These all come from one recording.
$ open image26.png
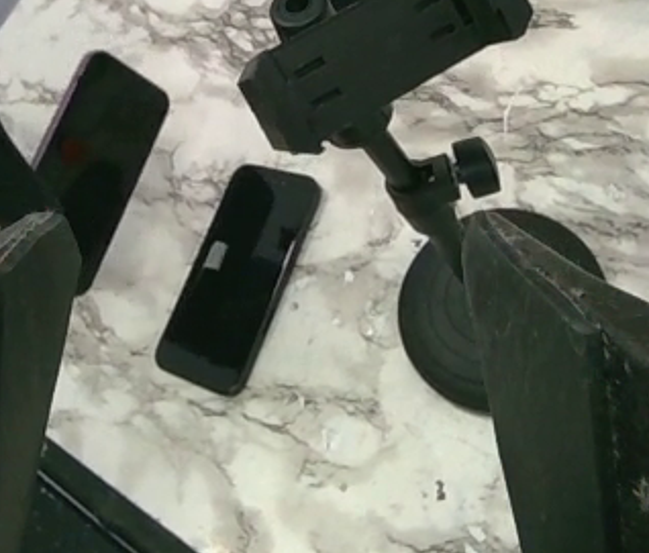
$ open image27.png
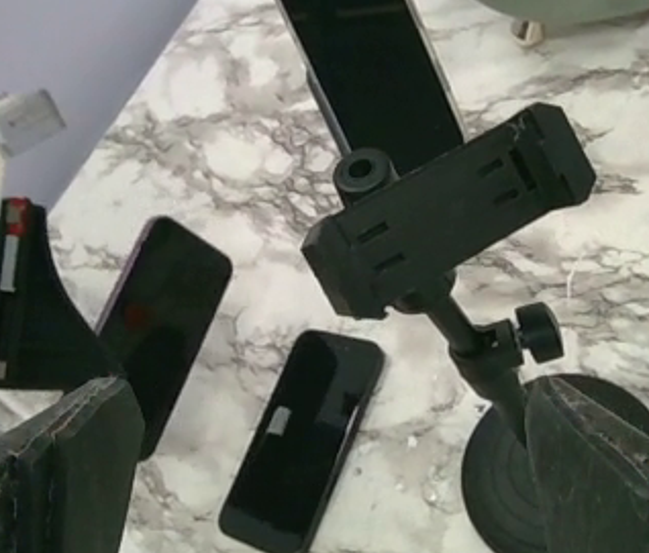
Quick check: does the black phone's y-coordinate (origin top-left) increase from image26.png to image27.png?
yes
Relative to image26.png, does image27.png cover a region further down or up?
up
